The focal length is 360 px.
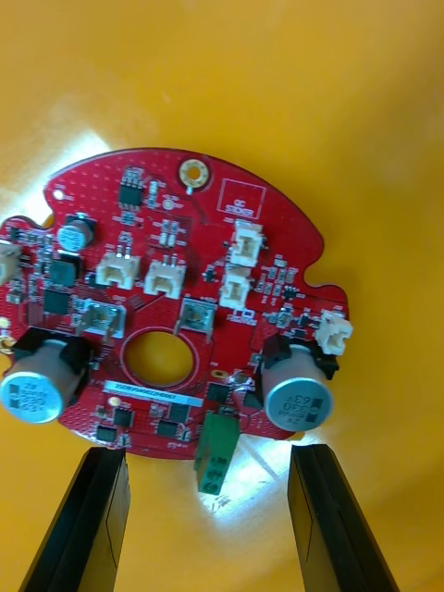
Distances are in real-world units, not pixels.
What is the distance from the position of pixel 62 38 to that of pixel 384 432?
141 millimetres

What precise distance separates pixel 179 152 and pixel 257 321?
45 millimetres

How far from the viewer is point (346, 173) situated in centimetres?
9.3

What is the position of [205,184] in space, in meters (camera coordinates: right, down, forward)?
(-0.002, -0.023, 0.080)

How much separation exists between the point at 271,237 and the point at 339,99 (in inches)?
1.55

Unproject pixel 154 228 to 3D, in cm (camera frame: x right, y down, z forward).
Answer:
(-1.4, -1.4, 8.5)

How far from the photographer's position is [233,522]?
0.403 ft

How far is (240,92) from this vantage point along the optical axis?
89 millimetres

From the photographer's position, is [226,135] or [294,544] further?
[294,544]

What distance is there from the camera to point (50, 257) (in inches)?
3.48

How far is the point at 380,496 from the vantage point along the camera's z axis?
11.9cm

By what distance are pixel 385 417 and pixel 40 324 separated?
0.105m

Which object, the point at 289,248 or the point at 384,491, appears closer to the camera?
the point at 289,248

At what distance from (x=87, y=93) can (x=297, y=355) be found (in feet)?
0.272

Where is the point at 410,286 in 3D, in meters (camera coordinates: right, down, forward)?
(0.055, 0.000, 0.101)

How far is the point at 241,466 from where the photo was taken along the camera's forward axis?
0.117 meters

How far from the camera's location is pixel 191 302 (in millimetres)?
92

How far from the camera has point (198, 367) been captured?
101mm

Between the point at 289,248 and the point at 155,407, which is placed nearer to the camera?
the point at 289,248

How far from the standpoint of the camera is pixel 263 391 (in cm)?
8.9

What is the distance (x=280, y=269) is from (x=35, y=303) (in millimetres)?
63
